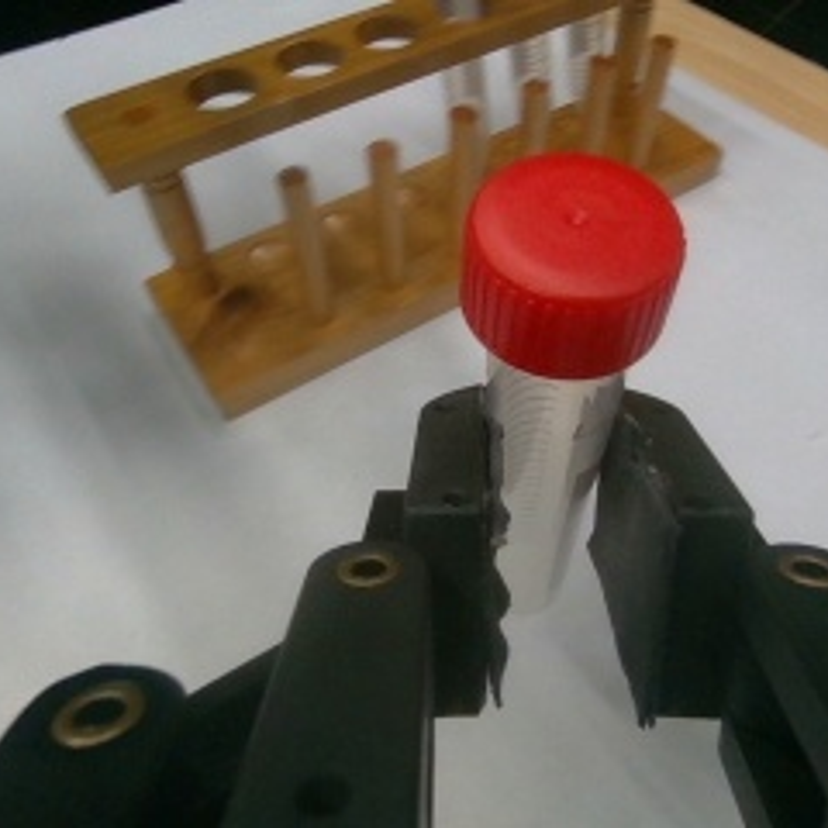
Query: How far away from the viewer does the red cap sit in millimetres? Tell me briefly.
Result: The depth is 55 millimetres.
Query: How far into the scene is the wooden peg rack, counting from the camera in millimetres? Tell me briefly.
Result: Its depth is about 271 millimetres.
Query: Teleop here, how wide is the red cap so I can set the jaws in millimetres? Tell me briefly.
Result: Maybe 16 millimetres.
